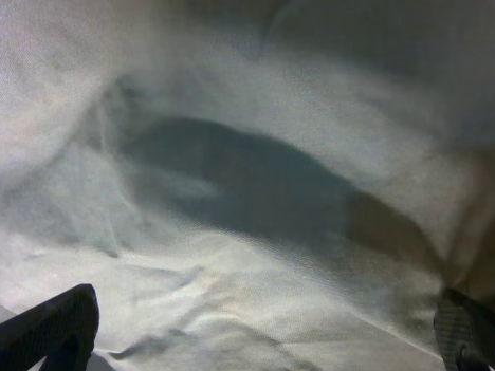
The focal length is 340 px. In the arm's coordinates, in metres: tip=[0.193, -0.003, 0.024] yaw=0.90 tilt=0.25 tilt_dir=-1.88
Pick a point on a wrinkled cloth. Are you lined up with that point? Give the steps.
Wrinkled cloth: pixel (271, 163)
Spot straight below the gripper: (286, 249)
Offset right in the picture ≈ -0.008 m
Offset up in the picture ≈ 0.027 m
Picture right, in the arm's axes = (cos(yaw), sin(yaw)) = (cos(0.90), sin(0.90)) = (0.622, 0.783)
Picture up, in the arm's axes = (-sin(yaw), cos(yaw)) = (-0.783, 0.622)
Move = offset right · picture right + offset up · picture up = -0.008 · (0.622, 0.783) + 0.027 · (-0.783, 0.622) = (-0.026, 0.011) m
Target = tip + move = (0.193, -0.003) + (-0.026, 0.011) = (0.167, 0.008) m
Length of the move = √((-0.026)² + 0.011²) = 0.028 m
Lined up (within 0.02 m)? 0.028 ≥ 0.02, so no
